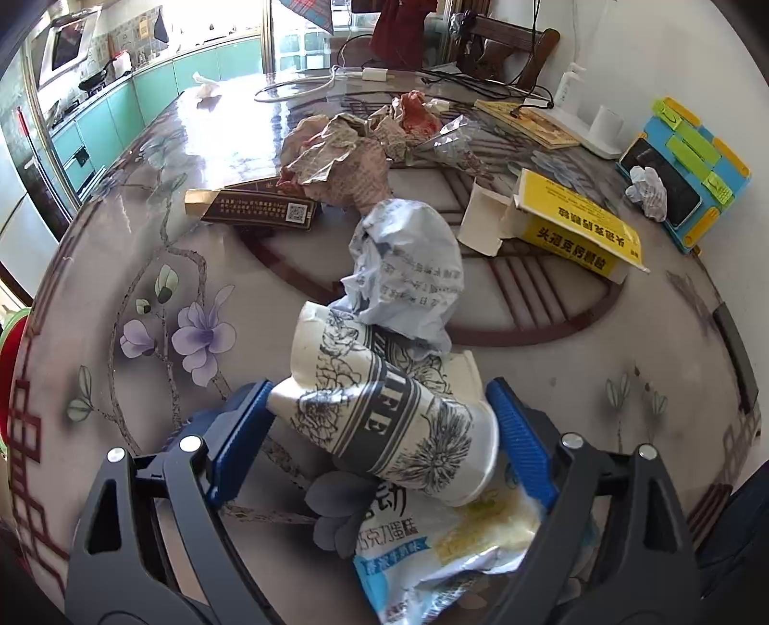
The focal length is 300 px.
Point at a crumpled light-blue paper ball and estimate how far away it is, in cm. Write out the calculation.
Pixel: (409, 269)
Edge pixels: (392, 332), (420, 201)
Span in pixels = sqrt((420 - 392)**2 + (332 - 201)**2) = 134 px
True span ~ 5.6 cm
Distance = focal length * true span / span in pixels = 300 * 5.6 / 134 = 12.5 cm
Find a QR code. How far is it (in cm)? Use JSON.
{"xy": [296, 213], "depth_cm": 17.6}
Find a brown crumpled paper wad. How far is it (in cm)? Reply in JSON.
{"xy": [337, 159], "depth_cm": 13.6}
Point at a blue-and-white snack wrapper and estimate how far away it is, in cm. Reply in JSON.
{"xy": [433, 553], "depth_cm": 8.9}
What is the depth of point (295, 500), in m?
0.106
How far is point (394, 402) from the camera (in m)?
0.090
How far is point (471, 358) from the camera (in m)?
0.123
